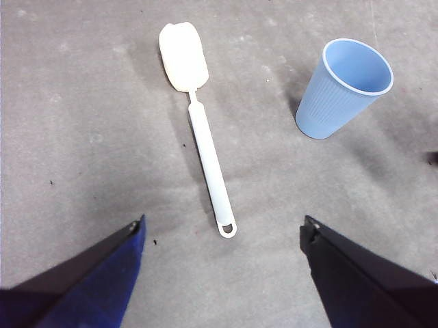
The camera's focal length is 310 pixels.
Along the gripper's pointing direction, would the cup at pixel x=342, y=92 lie beyond a 10 cm advance? Yes or no? Yes.
Q: how far are the fingertips from the whole brush at pixel x=198, y=116? Roughly is fine. 25 cm.
left or right for the cup at pixel x=342, y=92 Right.
